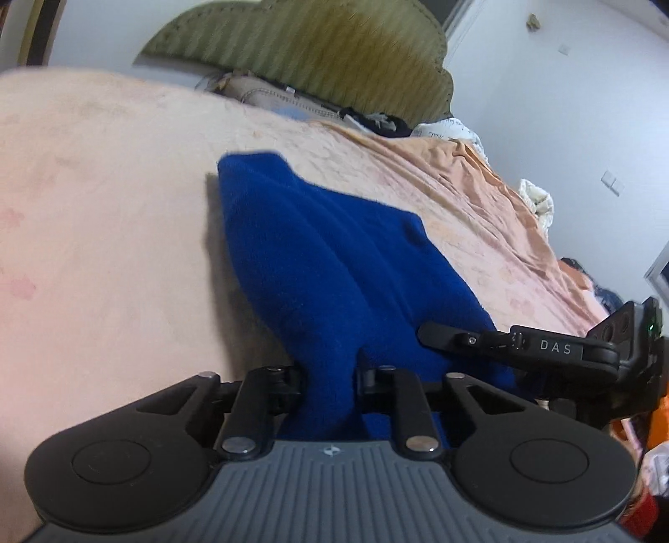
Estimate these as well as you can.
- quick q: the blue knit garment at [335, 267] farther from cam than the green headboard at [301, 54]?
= No
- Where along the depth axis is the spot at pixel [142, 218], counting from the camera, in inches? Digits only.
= 8
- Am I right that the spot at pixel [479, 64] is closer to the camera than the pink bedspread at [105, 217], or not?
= No
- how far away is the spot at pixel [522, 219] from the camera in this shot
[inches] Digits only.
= 30
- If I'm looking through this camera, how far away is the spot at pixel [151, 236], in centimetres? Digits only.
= 18
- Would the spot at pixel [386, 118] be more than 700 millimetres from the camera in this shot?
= Yes
